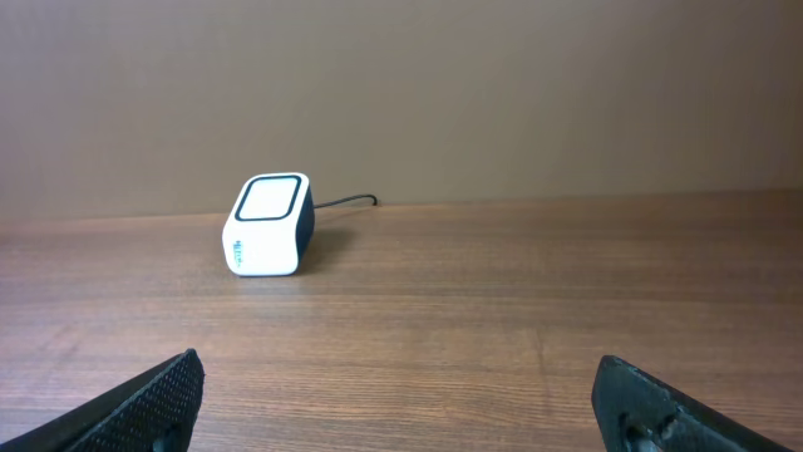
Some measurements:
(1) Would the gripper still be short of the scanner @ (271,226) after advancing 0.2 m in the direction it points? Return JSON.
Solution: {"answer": true}
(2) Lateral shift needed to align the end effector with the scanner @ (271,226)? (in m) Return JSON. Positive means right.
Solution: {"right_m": -0.148}
